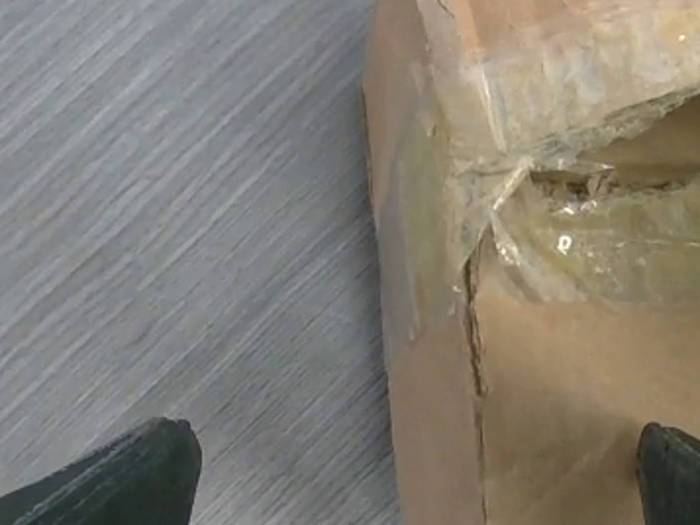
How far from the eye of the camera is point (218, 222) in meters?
0.273

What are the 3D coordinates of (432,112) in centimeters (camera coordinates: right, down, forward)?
(1.7, -3.1, 16.3)

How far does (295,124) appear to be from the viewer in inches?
10.98

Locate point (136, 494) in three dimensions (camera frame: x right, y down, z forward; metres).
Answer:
(-0.033, 0.036, 0.120)

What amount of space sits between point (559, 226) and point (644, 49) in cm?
3.7

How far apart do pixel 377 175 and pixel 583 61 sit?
10.6 cm

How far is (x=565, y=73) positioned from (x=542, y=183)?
2.4 centimetres

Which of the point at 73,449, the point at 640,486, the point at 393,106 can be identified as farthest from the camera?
the point at 73,449

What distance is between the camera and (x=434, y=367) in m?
0.180

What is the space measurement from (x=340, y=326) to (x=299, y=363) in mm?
19

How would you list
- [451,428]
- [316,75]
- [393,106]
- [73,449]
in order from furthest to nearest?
[316,75], [73,449], [393,106], [451,428]

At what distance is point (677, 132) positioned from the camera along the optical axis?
169 millimetres

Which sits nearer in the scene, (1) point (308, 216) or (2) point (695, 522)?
(2) point (695, 522)

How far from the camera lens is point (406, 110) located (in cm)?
18.8

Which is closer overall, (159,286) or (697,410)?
(697,410)

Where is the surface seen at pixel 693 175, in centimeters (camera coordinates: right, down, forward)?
(7.6, -2.0, 16.7)

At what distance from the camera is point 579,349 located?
152 mm

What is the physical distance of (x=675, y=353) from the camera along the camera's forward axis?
0.502 feet

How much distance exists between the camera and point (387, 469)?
0.263m

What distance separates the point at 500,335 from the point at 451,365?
0.016m

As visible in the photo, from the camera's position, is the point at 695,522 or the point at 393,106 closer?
the point at 695,522

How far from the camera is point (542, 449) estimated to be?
14.7cm

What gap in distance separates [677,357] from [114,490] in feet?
0.363
